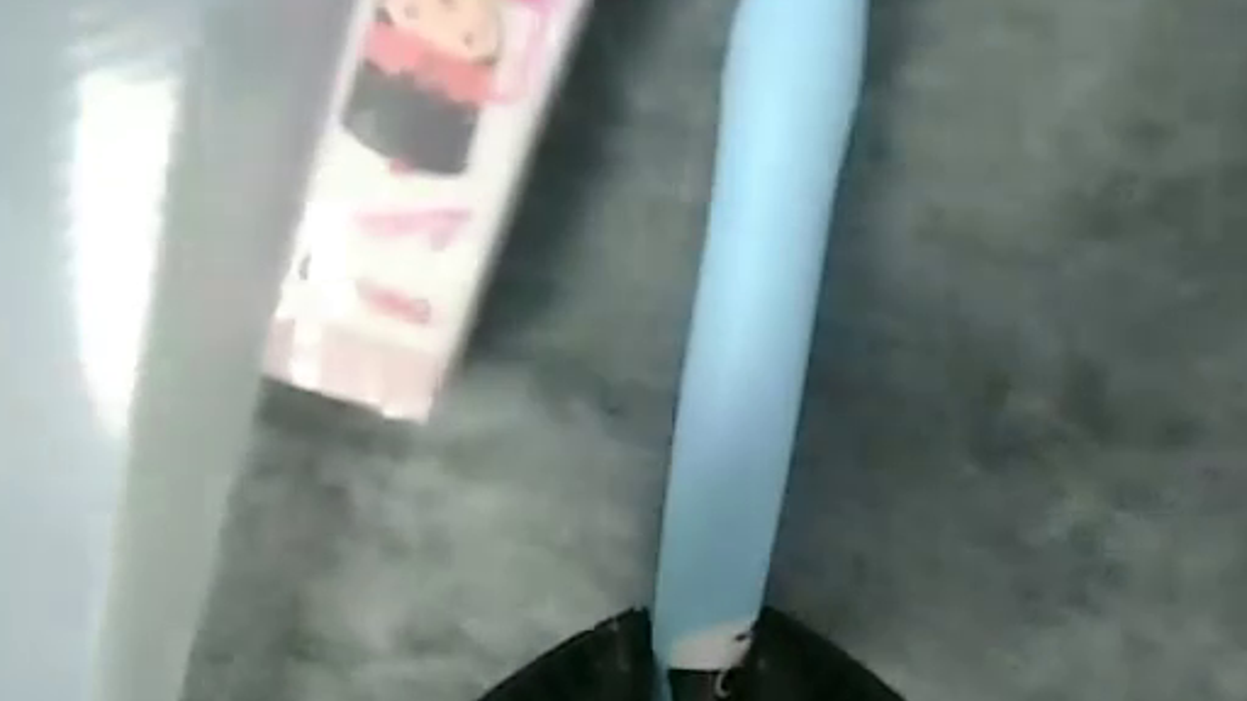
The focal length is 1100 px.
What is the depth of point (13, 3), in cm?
10.2
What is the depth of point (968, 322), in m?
0.112
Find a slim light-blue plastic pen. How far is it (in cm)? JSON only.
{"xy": [758, 356], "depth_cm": 10.9}
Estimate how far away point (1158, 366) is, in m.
0.114
